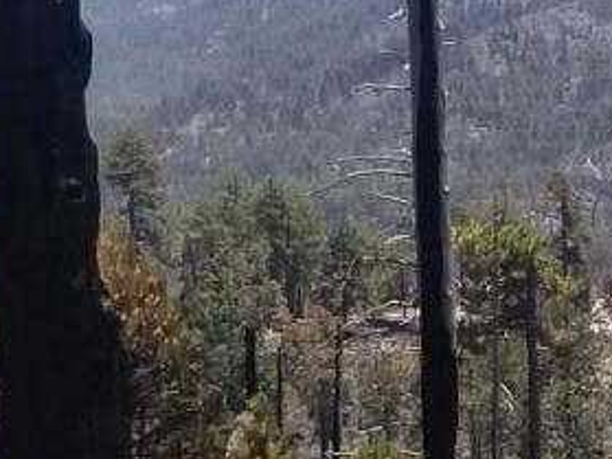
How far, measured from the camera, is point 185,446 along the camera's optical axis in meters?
19.3

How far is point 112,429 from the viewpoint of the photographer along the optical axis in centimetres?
604

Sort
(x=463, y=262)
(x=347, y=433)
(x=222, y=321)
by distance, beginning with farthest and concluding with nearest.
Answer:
1. (x=347, y=433)
2. (x=222, y=321)
3. (x=463, y=262)

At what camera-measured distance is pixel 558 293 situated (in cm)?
5043

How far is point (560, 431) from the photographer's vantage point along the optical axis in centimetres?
6409

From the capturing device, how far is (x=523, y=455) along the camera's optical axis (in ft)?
184

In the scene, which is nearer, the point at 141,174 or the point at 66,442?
the point at 66,442

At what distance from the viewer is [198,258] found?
77583mm

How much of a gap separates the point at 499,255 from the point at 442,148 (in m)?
30.2

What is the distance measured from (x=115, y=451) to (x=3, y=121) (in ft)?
4.35

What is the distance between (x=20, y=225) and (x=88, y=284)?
0.33 metres

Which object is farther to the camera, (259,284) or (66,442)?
(259,284)

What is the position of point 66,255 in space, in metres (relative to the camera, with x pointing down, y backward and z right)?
(0.11, -5.91, -0.89)

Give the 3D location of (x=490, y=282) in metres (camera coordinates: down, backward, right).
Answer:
(1.46, -42.05, 5.16)

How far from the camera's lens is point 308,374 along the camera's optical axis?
187 feet

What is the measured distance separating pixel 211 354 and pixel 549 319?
20.0 m

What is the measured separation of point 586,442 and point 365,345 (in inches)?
576

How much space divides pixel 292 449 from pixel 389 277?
1735 inches

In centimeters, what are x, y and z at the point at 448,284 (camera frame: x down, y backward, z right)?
(40, -1100, 104)

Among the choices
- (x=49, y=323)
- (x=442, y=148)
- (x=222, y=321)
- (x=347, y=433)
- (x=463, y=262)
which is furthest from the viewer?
(x=347, y=433)

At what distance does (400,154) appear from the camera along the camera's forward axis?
41.4 feet

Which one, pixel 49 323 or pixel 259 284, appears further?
pixel 259 284

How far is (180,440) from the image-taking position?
19289 millimetres
